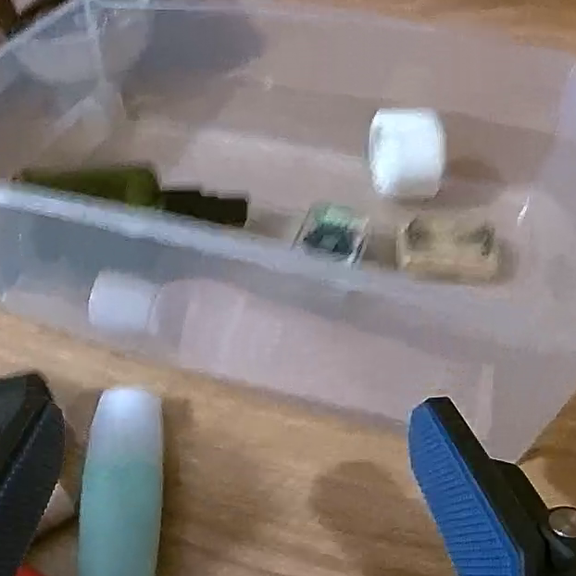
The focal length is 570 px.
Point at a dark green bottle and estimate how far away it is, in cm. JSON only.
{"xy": [106, 184], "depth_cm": 20.8}
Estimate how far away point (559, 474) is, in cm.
15.7
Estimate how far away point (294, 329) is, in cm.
15.3
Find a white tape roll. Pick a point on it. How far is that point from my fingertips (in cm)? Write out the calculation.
Where the fingertips would meet: pixel (238, 421), depth ≈ 12.9 cm
White tape roll: pixel (406, 152), depth ≈ 23.0 cm
Forward = object depth - fingertip depth = 23.0 - 12.9 = 10.1 cm
Right of the fingertips ≈ 7.2 cm
Down from the fingertips ≈ -8.3 cm
Straight-line distance = √(forward² + right² + down²) = √(10.1² + 7.2² + (-8.3)²) = 14.9 cm
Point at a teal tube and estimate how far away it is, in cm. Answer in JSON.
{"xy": [119, 510], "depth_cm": 15.4}
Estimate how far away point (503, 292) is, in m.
0.215
